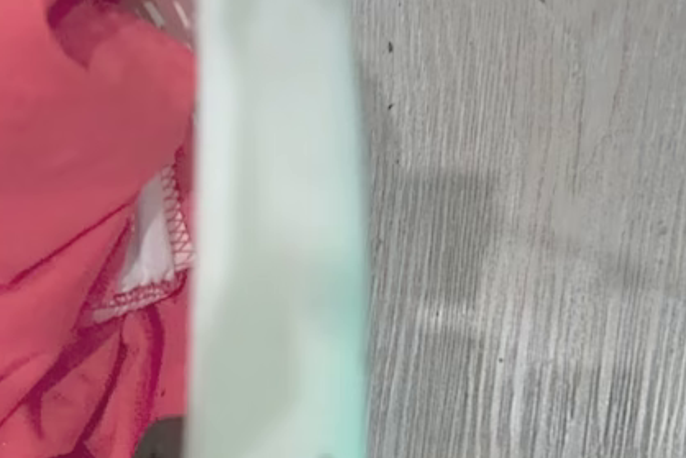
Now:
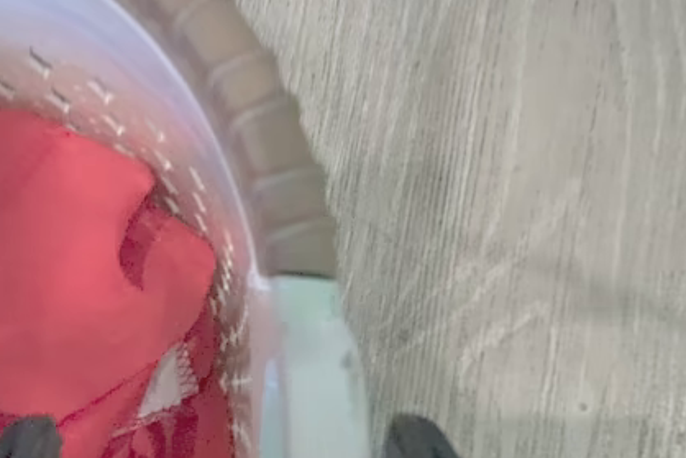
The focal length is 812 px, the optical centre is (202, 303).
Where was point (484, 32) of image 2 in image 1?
out of view
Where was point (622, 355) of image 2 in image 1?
out of view
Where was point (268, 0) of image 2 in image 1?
out of view
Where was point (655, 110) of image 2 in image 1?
out of view
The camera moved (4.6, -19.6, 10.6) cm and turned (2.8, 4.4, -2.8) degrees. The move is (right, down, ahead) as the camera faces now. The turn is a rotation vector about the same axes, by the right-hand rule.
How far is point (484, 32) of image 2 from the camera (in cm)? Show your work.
Match in image 1: out of view, so can't triangulate
Depth by eye ≈ 25.4 cm
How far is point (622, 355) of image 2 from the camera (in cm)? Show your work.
Match in image 1: out of view, so can't triangulate
Depth by eye ≈ 24.6 cm
